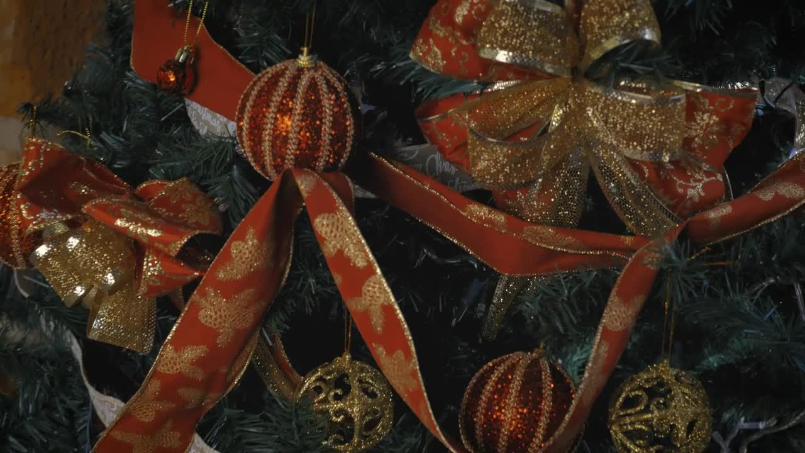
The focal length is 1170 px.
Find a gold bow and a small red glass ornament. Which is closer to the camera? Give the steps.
Gold bow: at (98, 281), depth ~ 81.7 cm
Small red glass ornament: at (296, 118), depth ~ 73.9 cm
Comparison: 73.9 < 81.7
Closer to the camera: small red glass ornament
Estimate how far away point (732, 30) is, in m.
0.80
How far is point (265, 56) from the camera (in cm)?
83.8
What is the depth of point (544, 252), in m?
0.78
